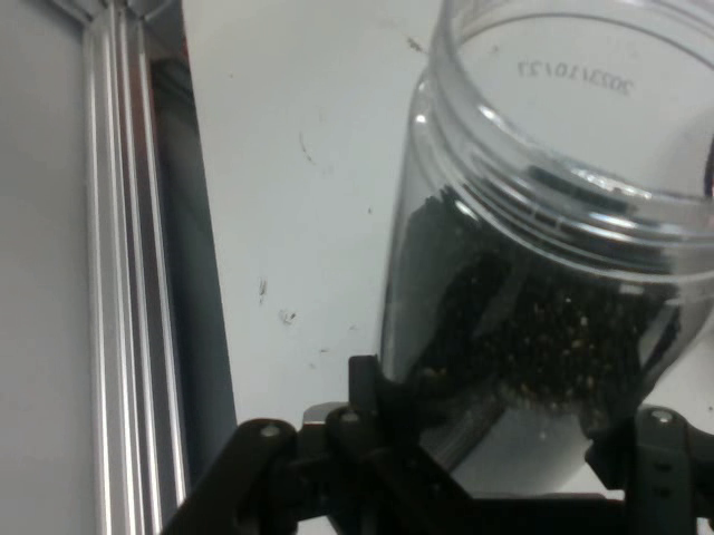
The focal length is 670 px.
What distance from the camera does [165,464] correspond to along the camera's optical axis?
568 mm

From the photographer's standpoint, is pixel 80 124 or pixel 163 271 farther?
pixel 80 124

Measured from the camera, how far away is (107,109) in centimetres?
76.7

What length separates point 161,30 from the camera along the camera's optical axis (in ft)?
2.936

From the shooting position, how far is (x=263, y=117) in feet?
1.881

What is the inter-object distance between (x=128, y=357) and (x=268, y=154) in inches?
8.78

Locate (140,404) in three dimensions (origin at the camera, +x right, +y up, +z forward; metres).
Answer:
(-0.188, -0.119, 0.589)

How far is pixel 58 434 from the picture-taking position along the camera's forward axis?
0.576m

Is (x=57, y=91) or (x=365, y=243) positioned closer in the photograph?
(x=365, y=243)

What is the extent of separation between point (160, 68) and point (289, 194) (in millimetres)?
463

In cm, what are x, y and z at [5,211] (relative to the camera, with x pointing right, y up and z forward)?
(-32.9, 5.3, 63.7)

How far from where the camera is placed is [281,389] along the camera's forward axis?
46.3cm

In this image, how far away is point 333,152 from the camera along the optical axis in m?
0.517

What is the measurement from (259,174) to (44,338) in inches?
9.86

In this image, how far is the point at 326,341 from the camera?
457 mm

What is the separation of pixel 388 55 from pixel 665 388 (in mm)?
317

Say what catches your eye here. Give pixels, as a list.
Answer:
- jar [559, 280]

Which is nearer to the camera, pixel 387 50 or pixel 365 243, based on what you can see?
pixel 365 243
